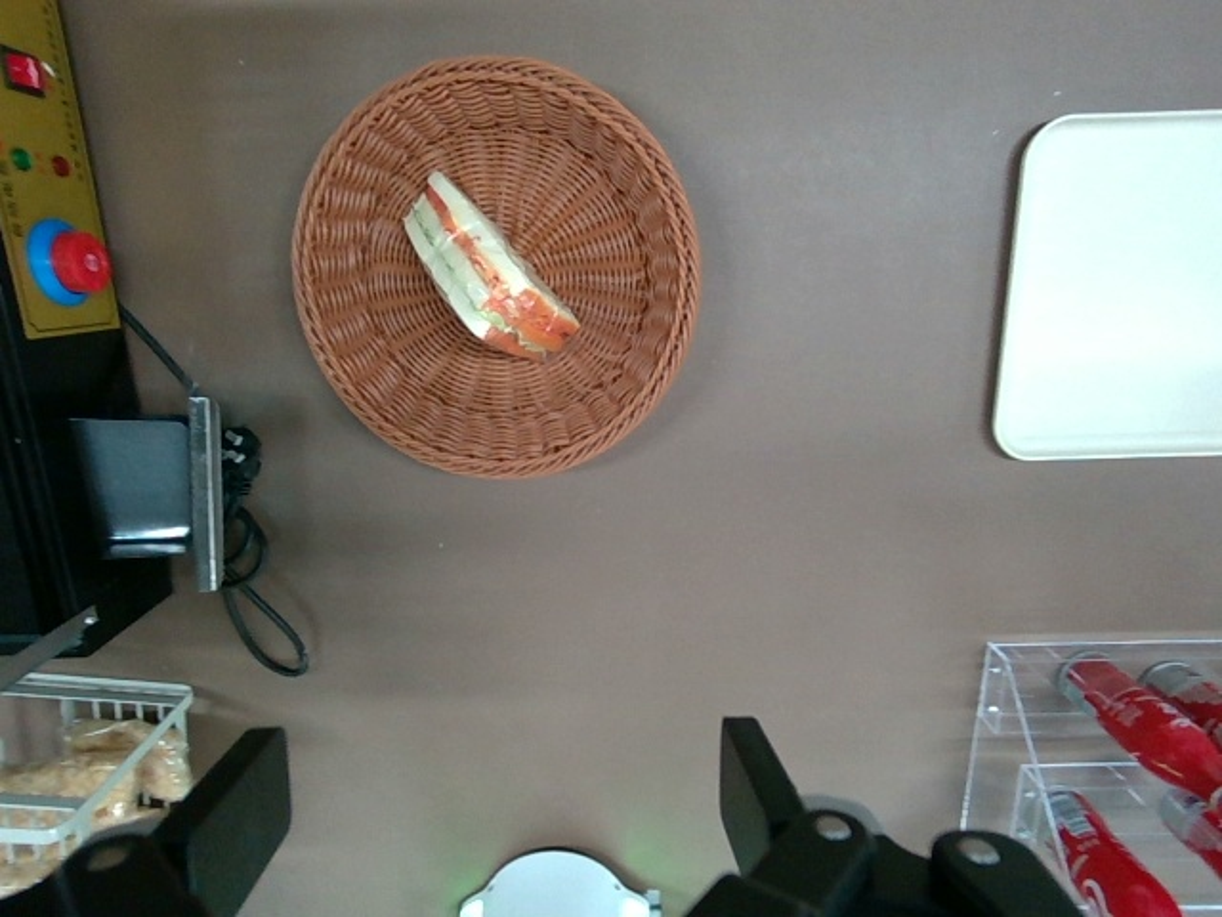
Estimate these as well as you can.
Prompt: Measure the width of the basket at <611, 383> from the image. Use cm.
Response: 29.0

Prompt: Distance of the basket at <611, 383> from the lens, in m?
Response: 0.579

